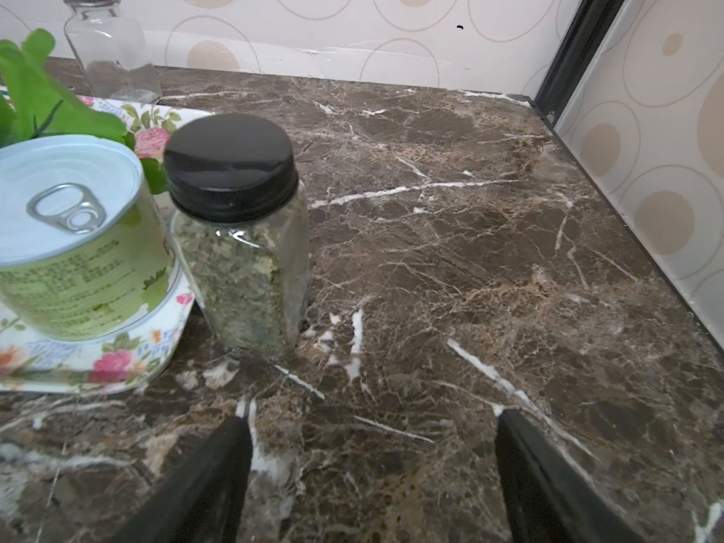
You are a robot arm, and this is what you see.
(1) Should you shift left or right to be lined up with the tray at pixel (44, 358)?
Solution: left
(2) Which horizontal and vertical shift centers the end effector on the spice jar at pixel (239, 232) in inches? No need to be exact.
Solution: left: 2, up: 2
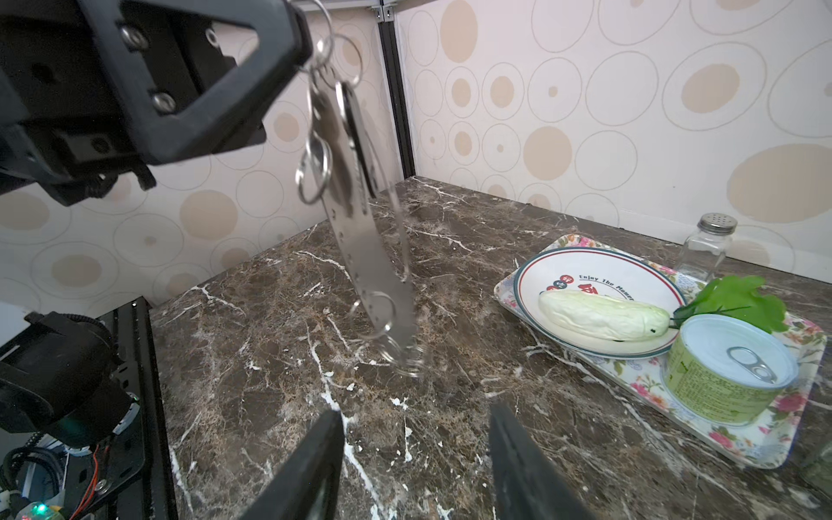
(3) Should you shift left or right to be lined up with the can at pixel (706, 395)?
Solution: right
